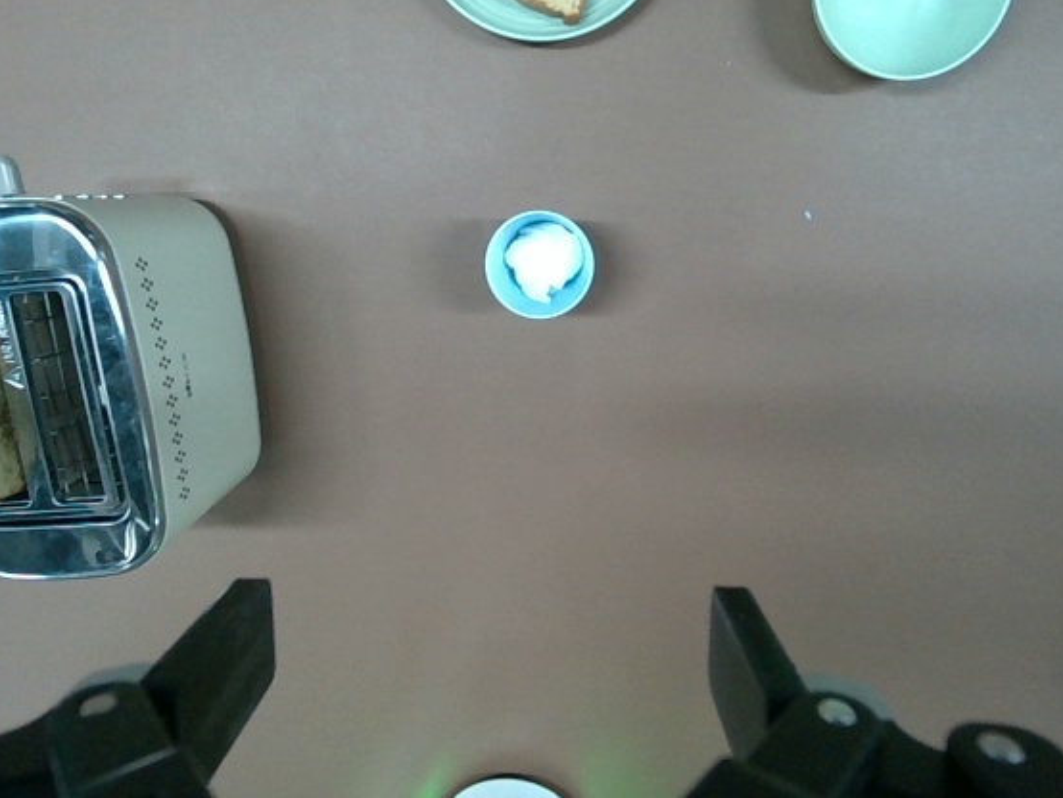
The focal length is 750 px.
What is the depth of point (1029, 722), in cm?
67.1
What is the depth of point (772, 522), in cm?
64.6
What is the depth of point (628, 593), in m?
0.667
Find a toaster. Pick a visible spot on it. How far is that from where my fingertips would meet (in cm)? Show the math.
Where the fingertips would meet: at (492, 627), depth: about 16.4 cm
Toaster: at (104, 298), depth: about 45.8 cm
Forward = object depth - fingertip depth = 45.8 - 16.4 = 29.4 cm
Right of the fingertips: about -25.9 cm
Down from the fingertips: about -9.2 cm
Total distance = sqrt(forward^2 + right^2 + down^2) = sqrt(29.4^2 + (-25.9)^2 + (-9.2)^2) = 40.2 cm
